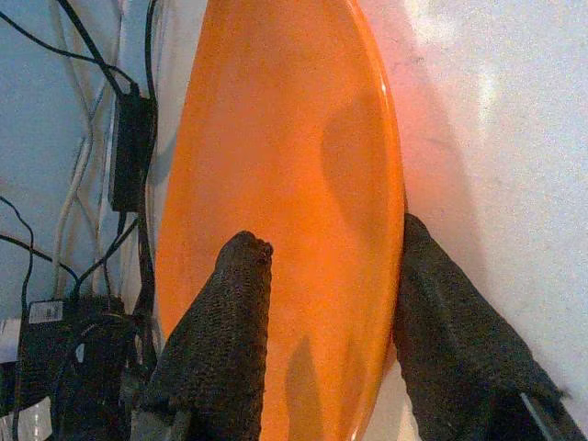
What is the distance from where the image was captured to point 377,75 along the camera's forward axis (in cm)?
10.0

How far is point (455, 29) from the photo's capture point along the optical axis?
96 millimetres

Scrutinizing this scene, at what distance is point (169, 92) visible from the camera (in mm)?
345

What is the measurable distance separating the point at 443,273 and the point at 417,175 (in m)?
0.04

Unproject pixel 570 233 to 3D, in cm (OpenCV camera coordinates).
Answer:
(5.4, 0.2, 7.3)

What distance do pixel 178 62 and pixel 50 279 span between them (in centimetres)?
33.5

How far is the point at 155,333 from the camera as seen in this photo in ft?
1.10

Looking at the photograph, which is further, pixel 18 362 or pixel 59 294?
pixel 59 294

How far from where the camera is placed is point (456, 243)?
89 mm

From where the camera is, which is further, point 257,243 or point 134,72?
point 134,72

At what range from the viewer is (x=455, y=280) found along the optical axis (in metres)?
0.07

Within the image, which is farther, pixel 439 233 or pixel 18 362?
pixel 18 362

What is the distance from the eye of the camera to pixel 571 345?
0.07 m

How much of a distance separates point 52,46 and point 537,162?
1.464 ft

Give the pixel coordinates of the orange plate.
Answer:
(286, 184)

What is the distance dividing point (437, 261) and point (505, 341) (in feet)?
0.07

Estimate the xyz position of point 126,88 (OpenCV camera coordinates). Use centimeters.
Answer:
(-18.6, -14.9, 40.4)

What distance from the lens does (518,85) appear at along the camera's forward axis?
0.08 metres
